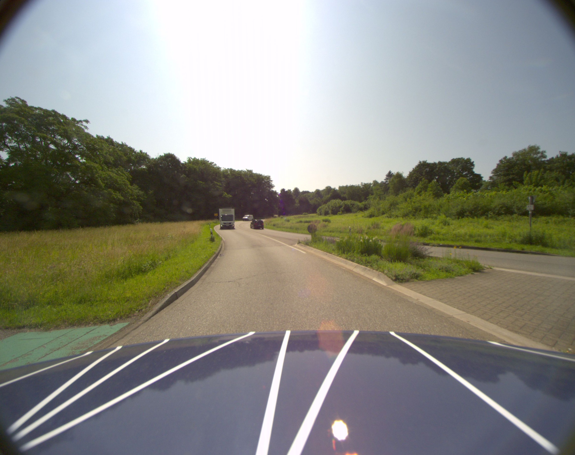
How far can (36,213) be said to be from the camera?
29.0 m

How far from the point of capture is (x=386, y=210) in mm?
33070

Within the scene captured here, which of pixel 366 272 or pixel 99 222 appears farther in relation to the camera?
pixel 99 222

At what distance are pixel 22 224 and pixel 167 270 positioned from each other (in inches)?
1509

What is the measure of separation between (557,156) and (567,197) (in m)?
77.2

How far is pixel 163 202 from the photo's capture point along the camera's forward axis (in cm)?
6215

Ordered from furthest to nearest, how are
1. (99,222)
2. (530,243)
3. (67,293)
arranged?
(99,222)
(530,243)
(67,293)

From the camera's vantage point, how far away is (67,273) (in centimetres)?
510

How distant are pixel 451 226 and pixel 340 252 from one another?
14.3 meters

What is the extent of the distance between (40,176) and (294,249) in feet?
126

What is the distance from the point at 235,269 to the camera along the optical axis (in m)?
7.53

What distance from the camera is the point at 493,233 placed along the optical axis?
39.3 feet

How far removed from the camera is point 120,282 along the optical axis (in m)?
5.34

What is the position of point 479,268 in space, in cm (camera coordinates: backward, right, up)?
(-600, 565, -113)

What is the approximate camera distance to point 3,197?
25.3 m

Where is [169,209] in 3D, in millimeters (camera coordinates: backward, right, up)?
(-60778, -35749, 5996)

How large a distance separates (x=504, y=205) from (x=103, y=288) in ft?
94.1

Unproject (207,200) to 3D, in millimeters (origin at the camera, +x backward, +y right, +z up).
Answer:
(-66410, -26650, 9619)

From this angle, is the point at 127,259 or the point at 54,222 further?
the point at 54,222

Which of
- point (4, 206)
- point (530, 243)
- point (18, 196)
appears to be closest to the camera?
point (530, 243)

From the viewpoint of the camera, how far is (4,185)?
29512 mm

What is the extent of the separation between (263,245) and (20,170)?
36.2 meters
